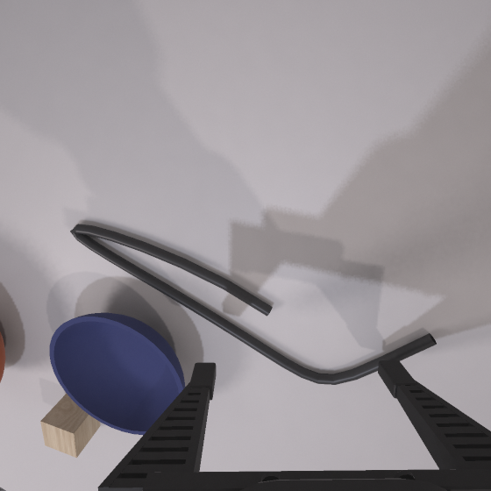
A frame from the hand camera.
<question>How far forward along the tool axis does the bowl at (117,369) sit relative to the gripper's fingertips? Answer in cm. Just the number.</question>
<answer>5.3</answer>
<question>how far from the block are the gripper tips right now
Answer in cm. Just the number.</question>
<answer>16.7</answer>
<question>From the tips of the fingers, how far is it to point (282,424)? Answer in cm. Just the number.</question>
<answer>6.9</answer>
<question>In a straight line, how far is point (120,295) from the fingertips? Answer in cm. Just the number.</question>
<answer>10.7</answer>
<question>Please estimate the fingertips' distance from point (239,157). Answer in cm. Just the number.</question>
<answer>9.9</answer>
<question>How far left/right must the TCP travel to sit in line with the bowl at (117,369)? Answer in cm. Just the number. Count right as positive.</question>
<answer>-10.6</answer>
